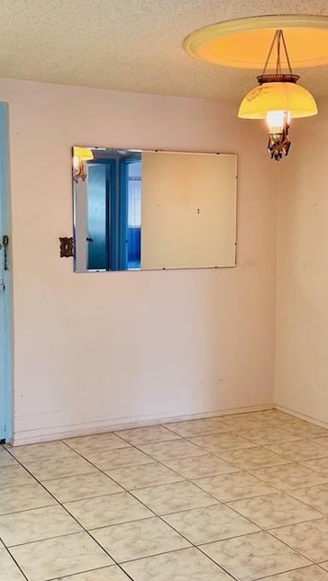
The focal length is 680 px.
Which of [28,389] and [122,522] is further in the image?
[28,389]

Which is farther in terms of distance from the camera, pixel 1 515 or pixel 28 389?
pixel 28 389

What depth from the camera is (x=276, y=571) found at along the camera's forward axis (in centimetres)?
276

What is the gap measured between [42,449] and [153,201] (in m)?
1.78

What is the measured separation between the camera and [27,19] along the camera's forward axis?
2.92 metres

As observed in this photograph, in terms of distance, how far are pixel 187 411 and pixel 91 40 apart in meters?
2.73

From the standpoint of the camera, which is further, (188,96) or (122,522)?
(188,96)

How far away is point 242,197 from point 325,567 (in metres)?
2.87

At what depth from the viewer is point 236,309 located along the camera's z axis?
504 centimetres

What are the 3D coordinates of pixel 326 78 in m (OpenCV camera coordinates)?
(0.96, -1.25, 3.97)

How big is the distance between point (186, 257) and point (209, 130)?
3.01 ft

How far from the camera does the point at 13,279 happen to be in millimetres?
4234

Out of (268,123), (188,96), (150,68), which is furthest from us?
(188,96)

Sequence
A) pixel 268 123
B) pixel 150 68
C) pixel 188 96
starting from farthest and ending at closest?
pixel 188 96
pixel 150 68
pixel 268 123

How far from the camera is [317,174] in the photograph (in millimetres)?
4707

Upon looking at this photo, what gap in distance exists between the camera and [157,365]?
15.6ft

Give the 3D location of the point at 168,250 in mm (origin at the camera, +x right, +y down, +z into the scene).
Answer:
(35, -280, 4723)

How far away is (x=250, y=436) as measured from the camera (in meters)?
4.59

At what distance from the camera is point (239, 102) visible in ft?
15.9

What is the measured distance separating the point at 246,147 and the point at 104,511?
111 inches

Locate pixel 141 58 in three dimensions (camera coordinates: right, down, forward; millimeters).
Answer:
(-121, -1226, 3570)

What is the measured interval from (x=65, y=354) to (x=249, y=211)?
1.73 m

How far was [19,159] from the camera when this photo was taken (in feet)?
13.7
